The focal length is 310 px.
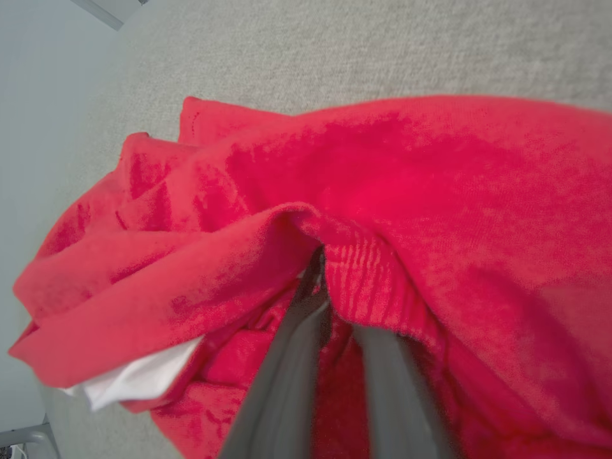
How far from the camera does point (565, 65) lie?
0.267 feet

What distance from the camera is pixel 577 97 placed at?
7.8cm

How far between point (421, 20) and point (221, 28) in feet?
0.45

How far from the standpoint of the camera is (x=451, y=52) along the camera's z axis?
103 mm

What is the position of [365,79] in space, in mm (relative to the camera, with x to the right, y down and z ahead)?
(23, -58, 120)

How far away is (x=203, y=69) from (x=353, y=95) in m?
0.12

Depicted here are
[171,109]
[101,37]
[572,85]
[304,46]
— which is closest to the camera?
[572,85]

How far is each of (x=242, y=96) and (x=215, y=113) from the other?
0.02 metres

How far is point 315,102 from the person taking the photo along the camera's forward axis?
0.13 meters

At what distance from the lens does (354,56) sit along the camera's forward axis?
12.7 centimetres

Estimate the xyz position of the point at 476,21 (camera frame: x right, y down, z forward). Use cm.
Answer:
(5.8, -7.1, 10.1)

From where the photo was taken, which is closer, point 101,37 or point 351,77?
point 351,77

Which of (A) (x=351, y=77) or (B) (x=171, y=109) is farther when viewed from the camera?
(B) (x=171, y=109)

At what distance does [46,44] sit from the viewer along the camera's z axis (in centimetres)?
80.0

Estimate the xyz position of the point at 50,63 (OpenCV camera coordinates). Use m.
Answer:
(-0.653, -0.424, 0.817)

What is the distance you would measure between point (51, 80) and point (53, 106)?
6.5 cm

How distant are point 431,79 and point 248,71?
102 millimetres

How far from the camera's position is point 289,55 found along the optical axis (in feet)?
0.50

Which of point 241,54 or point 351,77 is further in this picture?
point 241,54

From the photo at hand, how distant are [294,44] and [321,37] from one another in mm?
16

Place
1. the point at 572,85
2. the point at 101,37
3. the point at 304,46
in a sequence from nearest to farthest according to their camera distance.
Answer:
the point at 572,85 < the point at 304,46 < the point at 101,37

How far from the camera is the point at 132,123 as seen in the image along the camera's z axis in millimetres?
235

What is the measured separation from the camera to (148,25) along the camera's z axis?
0.924 ft
